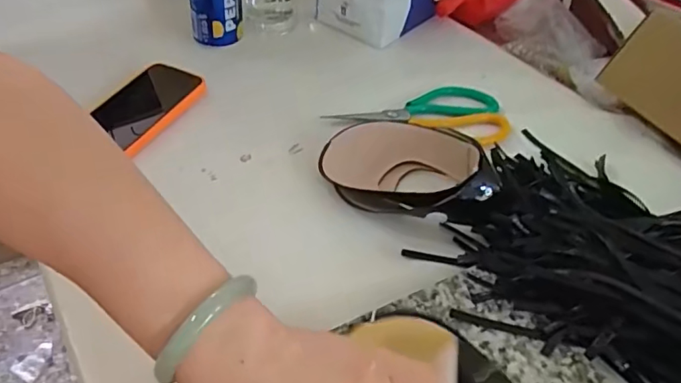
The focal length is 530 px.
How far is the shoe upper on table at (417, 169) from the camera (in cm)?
49.1
